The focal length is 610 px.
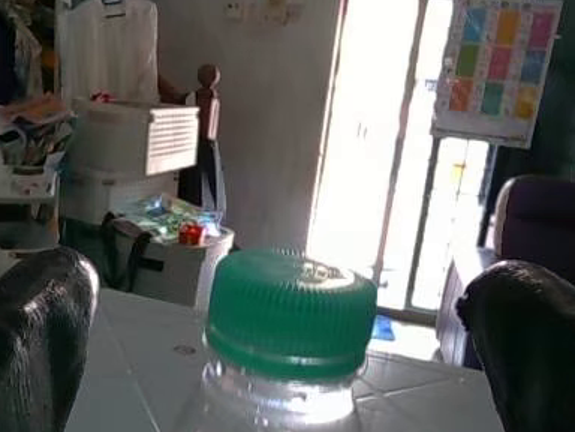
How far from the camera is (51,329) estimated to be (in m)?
0.078

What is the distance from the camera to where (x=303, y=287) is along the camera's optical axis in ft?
0.337

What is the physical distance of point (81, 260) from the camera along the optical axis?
10.0 centimetres

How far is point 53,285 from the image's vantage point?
0.269 ft

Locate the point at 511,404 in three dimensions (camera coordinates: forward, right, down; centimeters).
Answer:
(9.1, 3.3, 2.8)

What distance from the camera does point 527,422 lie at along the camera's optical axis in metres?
0.085

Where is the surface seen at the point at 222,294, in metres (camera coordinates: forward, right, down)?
(0.106, -0.011, 0.014)

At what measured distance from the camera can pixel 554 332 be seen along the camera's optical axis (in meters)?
0.080

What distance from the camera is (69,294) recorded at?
3.41 inches

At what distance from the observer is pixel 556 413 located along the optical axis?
0.256 feet

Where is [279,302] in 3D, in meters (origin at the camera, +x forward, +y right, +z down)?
(0.100, -0.001, 0.014)

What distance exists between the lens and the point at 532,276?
9.3 centimetres
